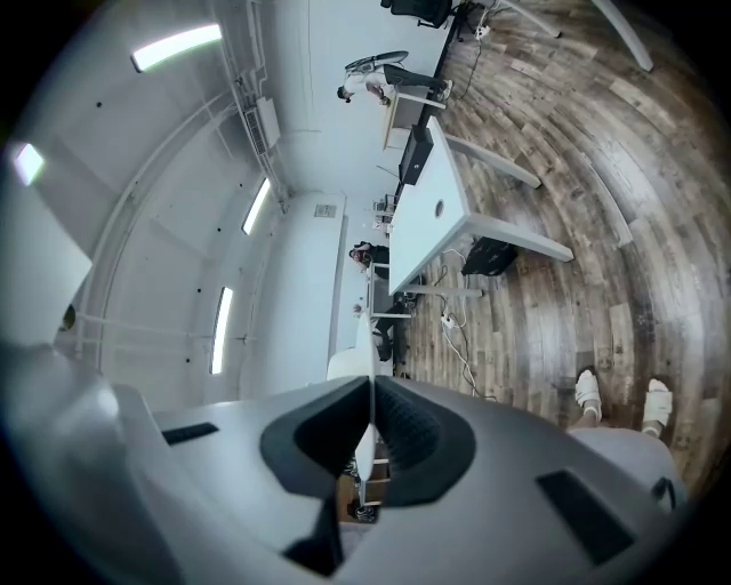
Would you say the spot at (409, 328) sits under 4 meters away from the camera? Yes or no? Yes
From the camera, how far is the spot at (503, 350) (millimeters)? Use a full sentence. The spot at (503, 350) lies at roughly 950 millimeters from the camera.
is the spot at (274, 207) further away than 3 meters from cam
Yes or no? Yes
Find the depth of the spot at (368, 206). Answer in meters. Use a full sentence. The range from the camera to the spot at (368, 206) is 4.330 meters.
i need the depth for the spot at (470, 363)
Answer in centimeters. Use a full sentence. Measured from the camera, the spot at (470, 363) is 126.4 centimeters away.
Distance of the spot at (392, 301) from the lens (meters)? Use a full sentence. The spot at (392, 301) has a depth from the camera of 3.632 meters.
